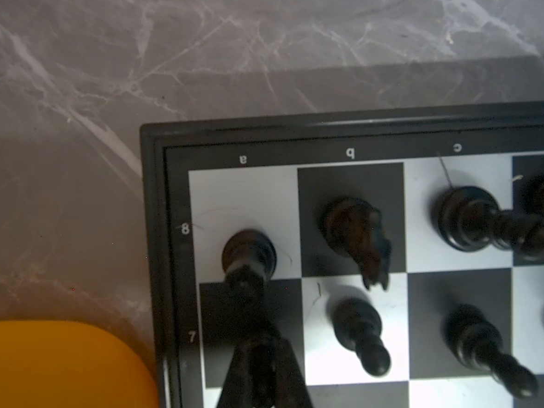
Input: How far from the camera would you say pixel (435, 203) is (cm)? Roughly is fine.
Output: About 11 cm
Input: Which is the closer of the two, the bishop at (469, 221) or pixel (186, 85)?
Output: The bishop at (469, 221)
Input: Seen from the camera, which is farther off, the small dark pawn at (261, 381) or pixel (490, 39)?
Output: Pixel (490, 39)
